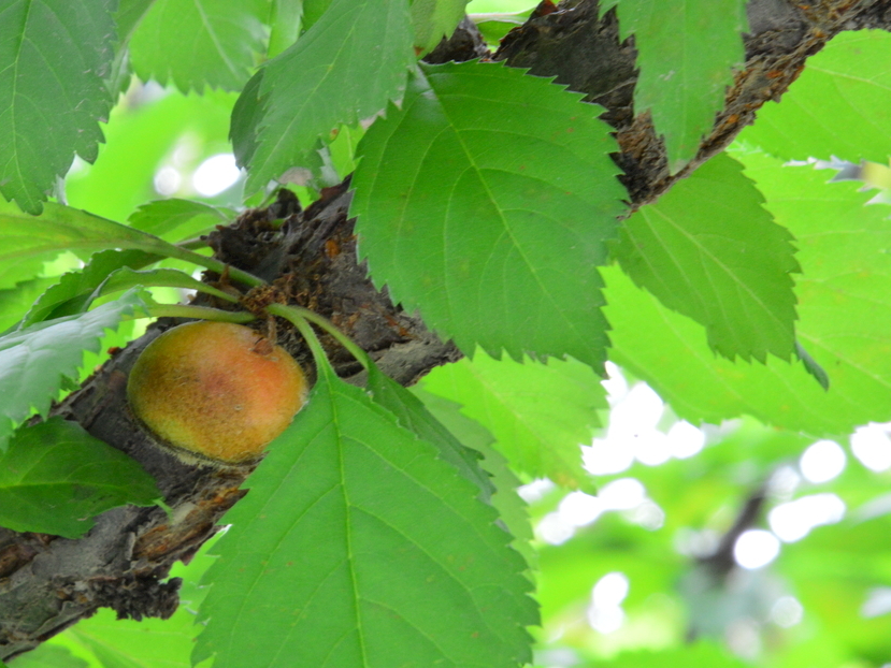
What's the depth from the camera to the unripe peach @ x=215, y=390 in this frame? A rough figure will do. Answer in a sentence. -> The depth is 0.29 meters.
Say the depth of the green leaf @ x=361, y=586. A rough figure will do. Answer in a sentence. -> The green leaf @ x=361, y=586 sits about 0.27 meters away.
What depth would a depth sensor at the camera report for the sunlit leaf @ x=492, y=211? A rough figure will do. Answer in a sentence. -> It's roughly 0.27 meters from the lens.
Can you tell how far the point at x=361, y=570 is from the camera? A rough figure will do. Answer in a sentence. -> I'd say 0.27 meters.
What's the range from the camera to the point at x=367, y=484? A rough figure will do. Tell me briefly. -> Estimated at 0.28 meters.
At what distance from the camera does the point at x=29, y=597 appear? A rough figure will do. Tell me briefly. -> Looks like 0.31 meters.
